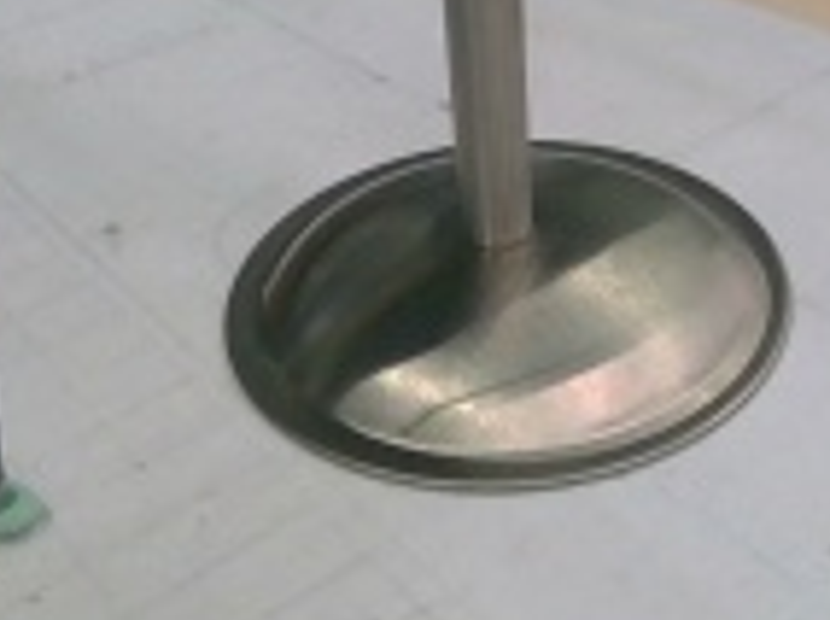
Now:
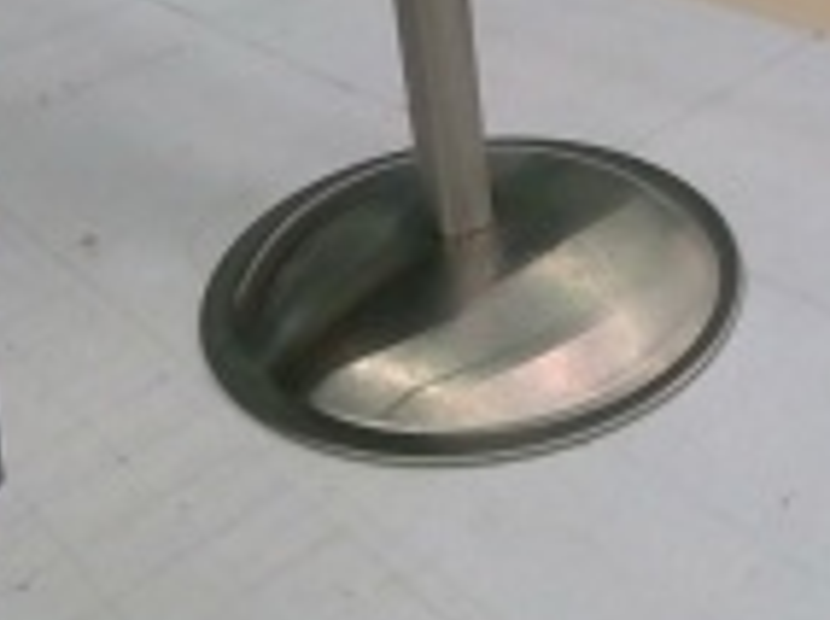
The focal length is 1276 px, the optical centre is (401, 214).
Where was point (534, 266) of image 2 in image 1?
[570, 279]
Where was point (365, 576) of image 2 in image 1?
[391, 606]
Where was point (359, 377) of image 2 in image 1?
[388, 391]
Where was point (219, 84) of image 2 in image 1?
[249, 69]
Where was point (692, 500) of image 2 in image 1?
[735, 542]
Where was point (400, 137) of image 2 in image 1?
[438, 136]
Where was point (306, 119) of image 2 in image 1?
[339, 111]
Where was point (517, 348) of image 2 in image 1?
[552, 367]
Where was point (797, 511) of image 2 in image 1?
out of view
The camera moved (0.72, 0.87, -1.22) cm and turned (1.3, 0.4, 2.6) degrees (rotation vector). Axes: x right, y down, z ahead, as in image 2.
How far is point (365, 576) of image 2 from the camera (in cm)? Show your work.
In image 1: (391, 606)
Lens distortion: small
With the camera's turn undone = (391, 606) rotated by (-1.3, -0.4, -2.6) degrees = (401, 638)
Parallax in y = 638 - 576 = 62 px
Pixels from centre = 638 - 214 = 424 px
Depth = (focal length * move down - pixels from centre * move ahead) / parallax = (1276 * 0.87 - 424 * (-1.22)) / 62 = (1110.12 - (-517.28)) / 62 = 1627.4 / 62 = 26.2 cm
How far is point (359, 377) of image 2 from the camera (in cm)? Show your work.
In image 1: (388, 391)
Lens distortion: small
With the camera's turn undone = (388, 391) rotated by (-1.3, -0.4, -2.6) degrees = (388, 421)
Parallax in y = 421 - 377 = 44 px
Pixels from centre = 421 - 214 = 207 px
Depth = (focal length * move down - pixels from centre * move ahead) / parallax = (1276 * 0.87 - 207 * (-1.22)) / 44 = (1110.12 - (-252.54)) / 44 = 1362.66 / 44 = 31.0 cm
